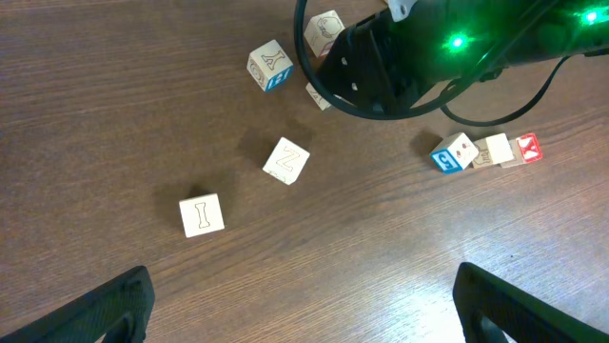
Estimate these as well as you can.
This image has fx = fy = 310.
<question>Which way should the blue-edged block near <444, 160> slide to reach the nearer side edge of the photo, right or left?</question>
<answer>Right</answer>
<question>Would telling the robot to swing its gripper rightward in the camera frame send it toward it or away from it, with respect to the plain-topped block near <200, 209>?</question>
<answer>Away from it</answer>
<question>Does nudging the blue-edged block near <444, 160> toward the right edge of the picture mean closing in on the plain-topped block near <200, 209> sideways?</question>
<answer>No</answer>
